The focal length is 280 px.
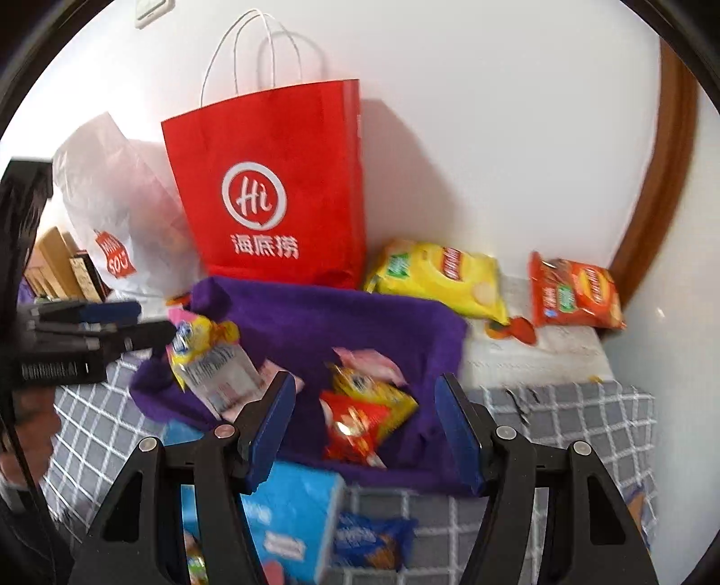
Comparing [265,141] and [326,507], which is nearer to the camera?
[326,507]

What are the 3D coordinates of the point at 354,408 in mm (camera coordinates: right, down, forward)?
(-8, 80, 206)

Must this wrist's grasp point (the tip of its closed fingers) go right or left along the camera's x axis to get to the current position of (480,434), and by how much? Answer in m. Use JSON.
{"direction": "right", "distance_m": 0.032}

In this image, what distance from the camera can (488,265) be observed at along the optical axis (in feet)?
1.208

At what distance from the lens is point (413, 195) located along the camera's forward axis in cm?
35.8

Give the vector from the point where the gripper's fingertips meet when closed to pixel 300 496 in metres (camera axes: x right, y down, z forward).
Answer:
(-0.045, 0.091, 0.022)

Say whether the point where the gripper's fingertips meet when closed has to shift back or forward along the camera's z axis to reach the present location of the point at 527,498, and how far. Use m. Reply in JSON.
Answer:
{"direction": "back", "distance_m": 0.087}

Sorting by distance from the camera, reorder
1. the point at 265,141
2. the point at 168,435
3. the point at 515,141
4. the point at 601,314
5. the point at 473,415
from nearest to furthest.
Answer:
1. the point at 473,415
2. the point at 168,435
3. the point at 265,141
4. the point at 515,141
5. the point at 601,314

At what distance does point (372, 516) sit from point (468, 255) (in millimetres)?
343

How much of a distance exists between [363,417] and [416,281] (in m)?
0.191

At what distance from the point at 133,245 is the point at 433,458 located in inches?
17.31

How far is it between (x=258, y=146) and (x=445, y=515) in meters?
0.381

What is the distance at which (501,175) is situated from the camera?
31.4 centimetres

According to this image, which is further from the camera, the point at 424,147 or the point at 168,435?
the point at 424,147

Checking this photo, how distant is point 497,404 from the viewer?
0.251 m

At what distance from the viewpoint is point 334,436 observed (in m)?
0.200

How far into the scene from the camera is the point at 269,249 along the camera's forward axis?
1.045 ft

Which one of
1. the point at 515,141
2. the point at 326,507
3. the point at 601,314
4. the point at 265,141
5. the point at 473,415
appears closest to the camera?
the point at 473,415

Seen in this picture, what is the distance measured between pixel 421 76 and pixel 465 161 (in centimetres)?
12.6

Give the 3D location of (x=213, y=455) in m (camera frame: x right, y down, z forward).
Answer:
(-0.040, 0.039, 0.057)

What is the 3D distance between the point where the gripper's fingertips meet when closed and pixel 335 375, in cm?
10.2

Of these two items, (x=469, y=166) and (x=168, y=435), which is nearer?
(x=168, y=435)

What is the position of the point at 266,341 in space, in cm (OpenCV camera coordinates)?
(-11.8, 4.2, 31.7)

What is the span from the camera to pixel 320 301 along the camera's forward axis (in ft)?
1.118

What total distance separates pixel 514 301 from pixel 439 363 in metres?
0.196

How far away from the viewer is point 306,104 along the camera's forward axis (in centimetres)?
19.0

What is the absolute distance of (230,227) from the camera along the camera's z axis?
305mm
